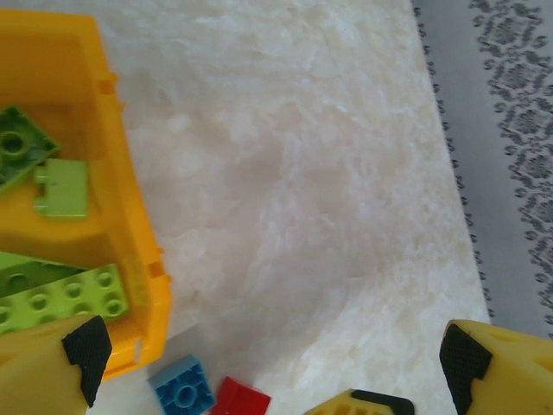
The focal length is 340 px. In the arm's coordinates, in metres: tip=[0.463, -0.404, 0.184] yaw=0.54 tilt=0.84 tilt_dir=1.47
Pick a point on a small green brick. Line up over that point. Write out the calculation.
Small green brick: at (26, 146)
Going straight down, the gripper lands at: (172, 307)
Offset right in the image ≈ -0.071 m
Offset up in the image ≈ 0.084 m
Image right, in the arm's axes = (cos(yaw), sin(yaw)) = (cos(0.54), sin(0.54)) = (0.858, 0.514)
Image up, in the arm's axes = (-sin(yaw), cos(yaw)) = (-0.514, 0.858)
Move = offset right × image right + offset up × image up = -0.071 × (0.858, 0.514) + 0.084 × (-0.514, 0.858) = (-0.104, 0.036) m
Target = tip + move = (0.463, -0.404) + (-0.104, 0.036) = (0.359, -0.368) m
Distance to move = √((-0.104)² + 0.036²) = 0.110 m
Already lined up (within 0.02 m)? 0.110 ≥ 0.02, so no
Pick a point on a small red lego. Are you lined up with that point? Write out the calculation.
Small red lego: at (237, 398)
Going straight down, the gripper lands at: (172, 307)
Offset right in the image ≈ 0.066 m
Offset up in the image ≈ -0.067 m
Image right, in the arm's axes = (cos(yaw), sin(yaw)) = (cos(0.54), sin(0.54)) = (0.858, 0.514)
Image up, in the arm's axes = (-sin(yaw), cos(yaw)) = (-0.514, 0.858)
Move = offset right × image right + offset up × image up = 0.066 × (0.858, 0.514) + (-0.067) × (-0.514, 0.858) = (0.091, -0.024) m
Target = tip + move = (0.463, -0.404) + (0.091, -0.024) = (0.554, -0.428) m
Distance to move = √(0.091² + (-0.024)²) = 0.094 m
Lined up (within 0.02 m)? 0.094 ≥ 0.02, so no
